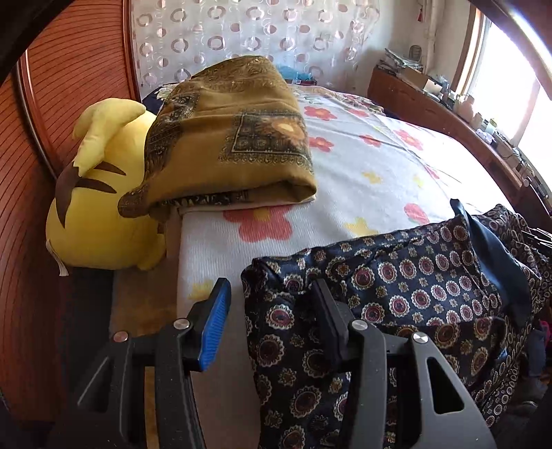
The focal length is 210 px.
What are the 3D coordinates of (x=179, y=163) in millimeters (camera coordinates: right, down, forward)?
(-75, -57, 159)

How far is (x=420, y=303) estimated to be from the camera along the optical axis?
11.5 centimetres

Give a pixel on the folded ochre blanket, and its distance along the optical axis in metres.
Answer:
(235,138), 0.161 metres

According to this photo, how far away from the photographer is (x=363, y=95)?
6.123 ft

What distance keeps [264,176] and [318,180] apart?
6.5cm

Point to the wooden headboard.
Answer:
(69,86)

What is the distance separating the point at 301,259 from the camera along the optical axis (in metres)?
0.132

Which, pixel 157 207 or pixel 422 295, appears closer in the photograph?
pixel 422 295

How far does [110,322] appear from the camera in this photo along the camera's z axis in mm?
306

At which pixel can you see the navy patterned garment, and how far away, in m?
(397, 287), 0.122 m

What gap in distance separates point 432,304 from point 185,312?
0.555ft

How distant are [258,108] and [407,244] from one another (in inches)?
7.73

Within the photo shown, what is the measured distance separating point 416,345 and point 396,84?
7.562 ft

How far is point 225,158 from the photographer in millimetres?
152

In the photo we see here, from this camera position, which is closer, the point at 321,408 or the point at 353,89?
the point at 321,408

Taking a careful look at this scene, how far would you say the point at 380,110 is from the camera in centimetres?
114.2

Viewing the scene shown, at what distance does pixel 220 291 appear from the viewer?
0.107m

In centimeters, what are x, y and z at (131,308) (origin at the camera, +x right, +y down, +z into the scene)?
(-27.2, 14.8, 33.6)

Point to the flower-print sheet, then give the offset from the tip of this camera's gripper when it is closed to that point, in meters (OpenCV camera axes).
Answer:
[362, 166], offset (0.101, -0.107, 0.079)

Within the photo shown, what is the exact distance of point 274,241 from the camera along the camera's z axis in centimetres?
15.3

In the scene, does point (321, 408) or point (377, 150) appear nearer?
point (321, 408)

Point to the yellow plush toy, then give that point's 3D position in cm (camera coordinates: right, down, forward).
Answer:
(104, 207), at (-26.9, -4.1, 26.7)
